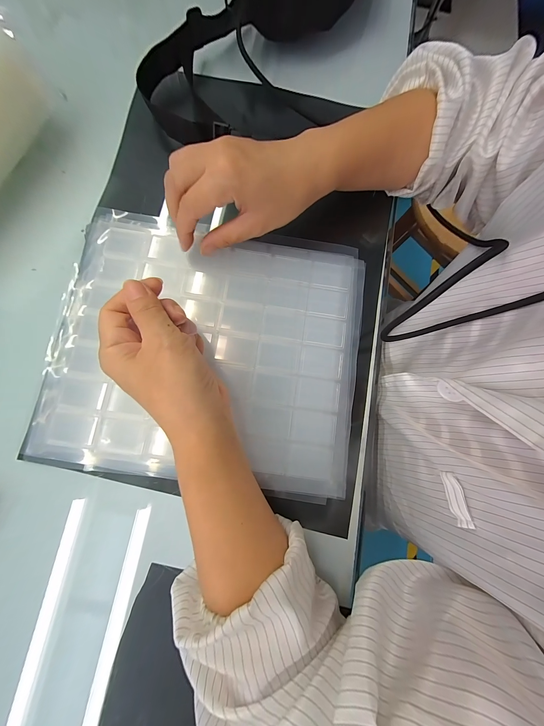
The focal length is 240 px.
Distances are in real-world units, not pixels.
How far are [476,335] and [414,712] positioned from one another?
232mm

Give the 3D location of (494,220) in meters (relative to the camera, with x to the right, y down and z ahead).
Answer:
(0.196, -0.125, 0.209)

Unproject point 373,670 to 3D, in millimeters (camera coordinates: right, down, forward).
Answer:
(56, 169, 131)

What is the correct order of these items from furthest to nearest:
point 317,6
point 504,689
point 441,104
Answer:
point 317,6, point 441,104, point 504,689

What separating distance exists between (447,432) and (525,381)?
0.205 feet

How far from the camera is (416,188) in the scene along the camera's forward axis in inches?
9.84

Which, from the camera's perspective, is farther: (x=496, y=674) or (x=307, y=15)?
(x=307, y=15)

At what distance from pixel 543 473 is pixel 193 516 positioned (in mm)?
209

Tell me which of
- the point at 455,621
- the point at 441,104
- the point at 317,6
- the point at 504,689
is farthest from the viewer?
the point at 317,6

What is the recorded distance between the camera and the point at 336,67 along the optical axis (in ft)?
1.179

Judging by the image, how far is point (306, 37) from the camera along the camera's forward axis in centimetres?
30.9

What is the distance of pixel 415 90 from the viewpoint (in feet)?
0.753

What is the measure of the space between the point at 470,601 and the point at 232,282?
29.4 cm

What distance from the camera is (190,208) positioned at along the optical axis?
19.2cm

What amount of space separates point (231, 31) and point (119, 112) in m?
0.875

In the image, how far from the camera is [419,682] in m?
0.125

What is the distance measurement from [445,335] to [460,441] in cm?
9.6

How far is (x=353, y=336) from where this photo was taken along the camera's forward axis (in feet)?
0.780

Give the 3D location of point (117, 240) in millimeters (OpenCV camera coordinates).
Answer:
(-156, -125, 242)

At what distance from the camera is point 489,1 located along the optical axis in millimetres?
877

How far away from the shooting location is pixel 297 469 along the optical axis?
0.212 meters

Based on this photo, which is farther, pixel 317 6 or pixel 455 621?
pixel 317 6
